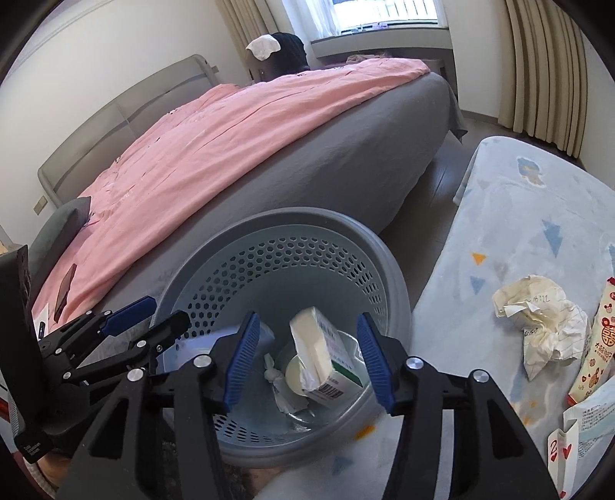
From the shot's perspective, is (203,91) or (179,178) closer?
(179,178)

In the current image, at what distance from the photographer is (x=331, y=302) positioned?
35.1 centimetres

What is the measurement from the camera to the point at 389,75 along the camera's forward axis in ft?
1.64

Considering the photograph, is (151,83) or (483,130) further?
(151,83)

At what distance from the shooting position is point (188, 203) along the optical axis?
0.30m

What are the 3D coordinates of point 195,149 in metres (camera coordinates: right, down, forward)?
(-0.214, -0.204, 0.377)

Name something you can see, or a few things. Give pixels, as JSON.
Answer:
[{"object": "blue patterned cloth", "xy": [511, 239]}, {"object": "small cream box", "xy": [319, 358]}, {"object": "phone", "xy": [64, 292]}, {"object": "snack wrapper", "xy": [598, 346]}]

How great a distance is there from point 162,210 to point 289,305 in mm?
248

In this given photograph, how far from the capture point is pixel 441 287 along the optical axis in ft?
0.57

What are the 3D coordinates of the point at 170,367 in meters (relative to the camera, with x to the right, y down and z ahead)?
(-0.147, 0.118, 0.201)

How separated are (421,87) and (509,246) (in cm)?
67.9

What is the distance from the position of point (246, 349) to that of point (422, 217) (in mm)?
919

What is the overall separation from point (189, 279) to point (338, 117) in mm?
407

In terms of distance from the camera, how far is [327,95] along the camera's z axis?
42.4 centimetres

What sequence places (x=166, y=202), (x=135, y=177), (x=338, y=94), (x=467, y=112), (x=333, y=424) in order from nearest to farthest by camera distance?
(x=333, y=424), (x=166, y=202), (x=338, y=94), (x=135, y=177), (x=467, y=112)

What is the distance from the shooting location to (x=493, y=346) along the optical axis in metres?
0.13

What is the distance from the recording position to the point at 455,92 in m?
1.26

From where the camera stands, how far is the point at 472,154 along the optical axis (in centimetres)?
100.2
